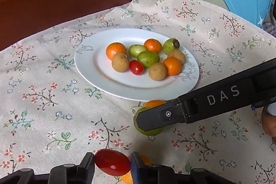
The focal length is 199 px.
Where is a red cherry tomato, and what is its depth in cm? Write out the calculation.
Pixel: (111, 162)
Edges: (108, 174), (116, 150)
Span in pixels = sqrt((116 - 108)^2 + (174 - 150)^2) = 25 px
Real span: about 1.9 cm
Depth = focal length * real span / span in pixels = 199 * 1.9 / 25 = 15.1 cm
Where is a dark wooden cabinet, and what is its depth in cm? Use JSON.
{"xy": [44, 3], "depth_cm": 32.9}
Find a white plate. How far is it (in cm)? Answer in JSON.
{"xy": [86, 64], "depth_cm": 29.7}
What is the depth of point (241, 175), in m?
0.195
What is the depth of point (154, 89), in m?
0.271
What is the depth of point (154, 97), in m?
0.253
